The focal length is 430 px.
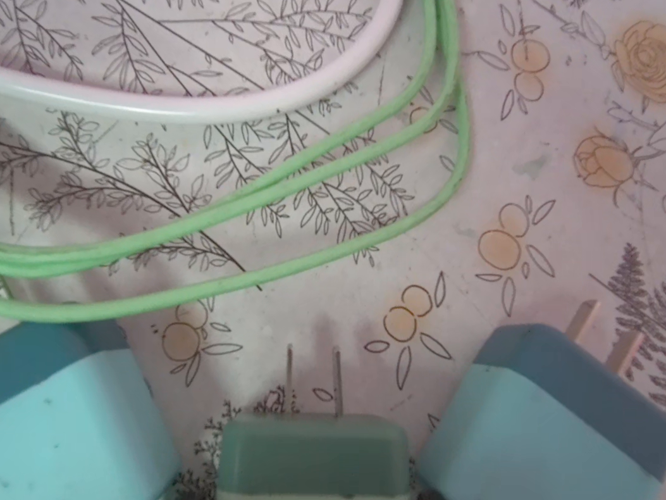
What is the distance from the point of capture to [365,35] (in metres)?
0.132

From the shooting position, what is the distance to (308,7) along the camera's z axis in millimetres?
139

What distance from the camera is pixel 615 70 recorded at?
0.485 feet

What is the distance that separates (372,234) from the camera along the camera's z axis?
11.7 cm

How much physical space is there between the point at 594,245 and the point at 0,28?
189 millimetres

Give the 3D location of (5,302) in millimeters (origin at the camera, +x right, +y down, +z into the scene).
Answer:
(-76, 12, 94)

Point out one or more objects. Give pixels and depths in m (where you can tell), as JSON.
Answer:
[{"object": "green cable", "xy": [235, 207]}, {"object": "teal-blue plug", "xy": [32, 471], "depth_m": 0.078}]

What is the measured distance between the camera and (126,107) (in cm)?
11.6

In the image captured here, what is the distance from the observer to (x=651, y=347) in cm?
12.9

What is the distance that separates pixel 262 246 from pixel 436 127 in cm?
6.4

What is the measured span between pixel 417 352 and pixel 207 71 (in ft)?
0.327

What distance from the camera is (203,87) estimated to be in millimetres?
129

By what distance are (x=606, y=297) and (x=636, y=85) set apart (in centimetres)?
6.7

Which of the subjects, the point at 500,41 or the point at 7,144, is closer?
the point at 7,144

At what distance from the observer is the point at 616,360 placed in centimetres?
12.7

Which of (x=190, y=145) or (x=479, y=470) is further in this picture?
(x=190, y=145)

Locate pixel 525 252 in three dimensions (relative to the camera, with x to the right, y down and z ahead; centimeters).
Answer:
(5.7, 0.1, 13.1)
